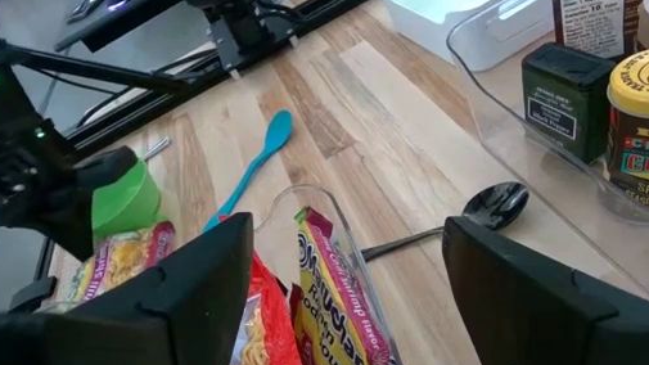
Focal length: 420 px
right shift needed to reach the smooth turquoise plastic spoon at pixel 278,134? Answer in JSON. -> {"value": false}
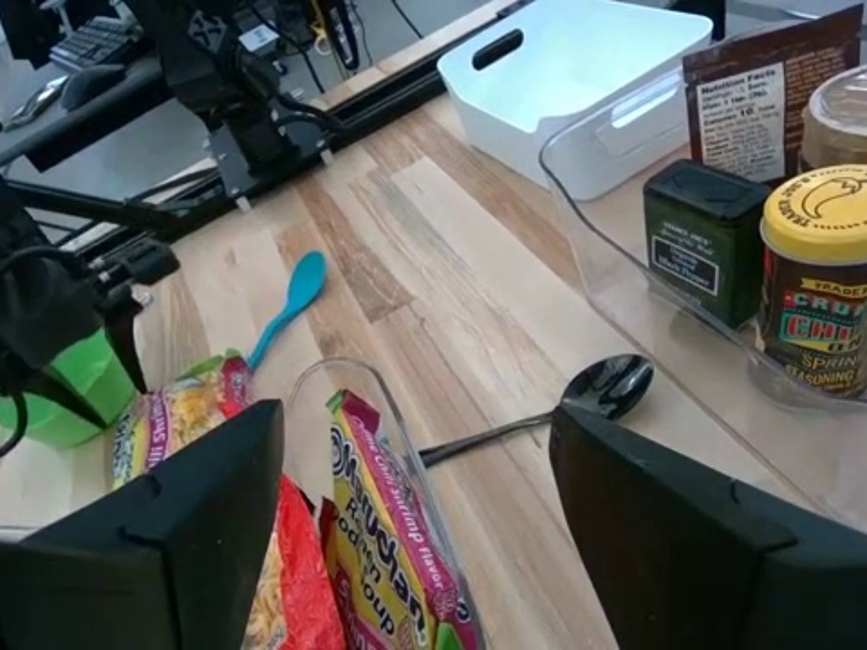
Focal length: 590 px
right shift needed to reach the tray at pixel 848,452? Answer in JSON. -> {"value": true}
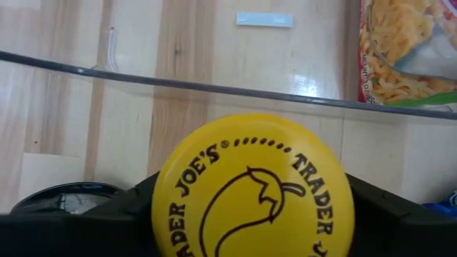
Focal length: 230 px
right shift needed to reach the lime chili shrimp ramen packet? Answer in JSON. -> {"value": true}
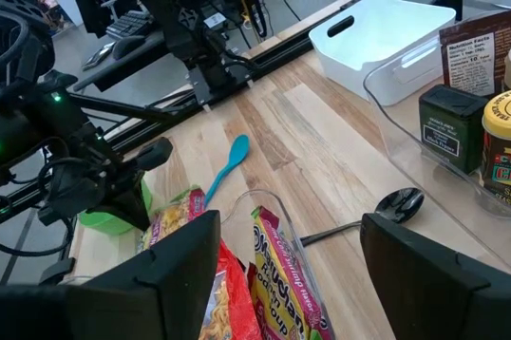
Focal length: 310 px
right shift needed to reach the smooth turquoise plastic spoon? Answer in JSON. -> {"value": false}
